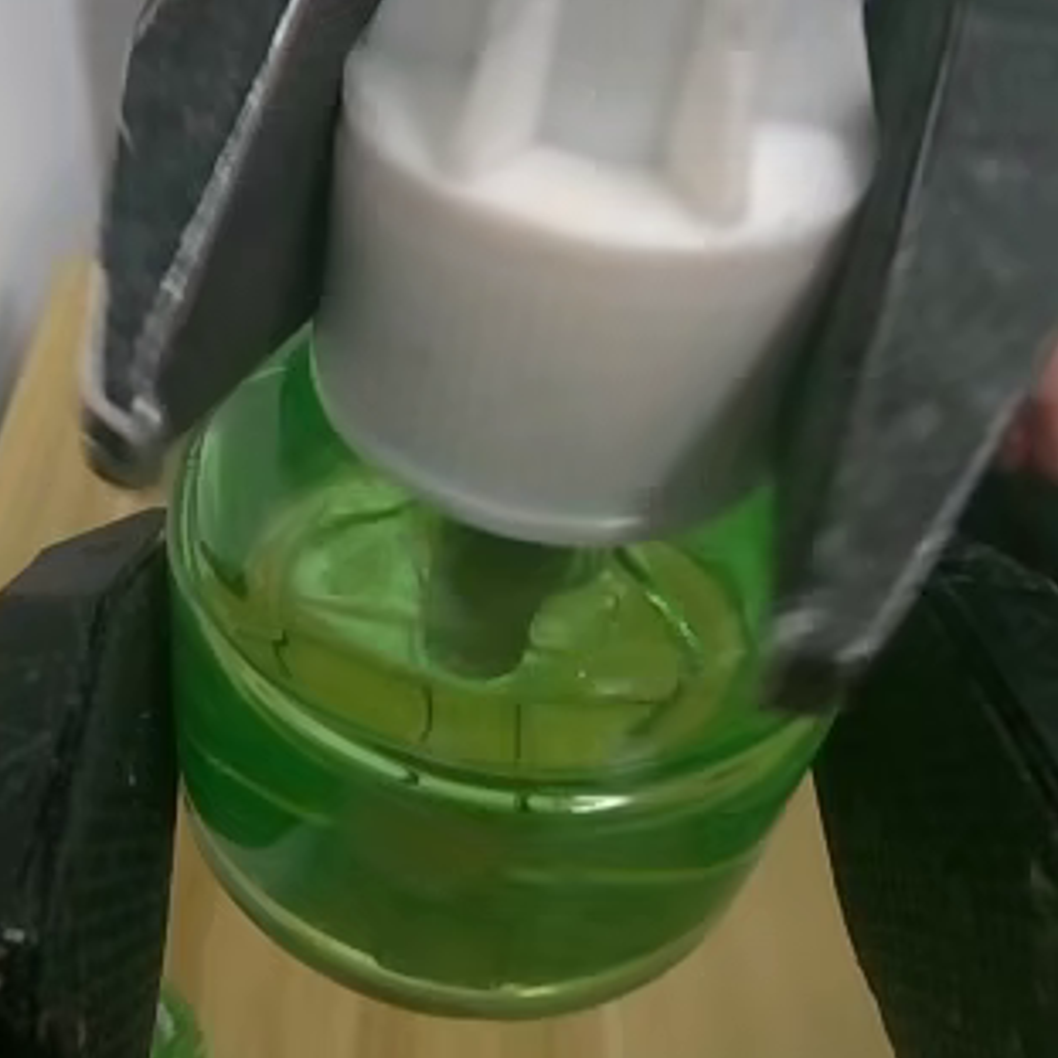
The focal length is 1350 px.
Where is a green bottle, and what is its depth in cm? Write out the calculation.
Position in the image: (477, 770)
Opposite edges: (173, 609), (778, 816)
Size in pixels = sqrt((778 - 173)^2 + (816 - 609)^2) = 639 px
Real size: about 3.6 cm
Distance = focal length * real size / size in pixels = 1350 * 3.6 / 639 = 7.6 cm
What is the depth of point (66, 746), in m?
0.066
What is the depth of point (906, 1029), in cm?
7.6
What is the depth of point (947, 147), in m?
0.060
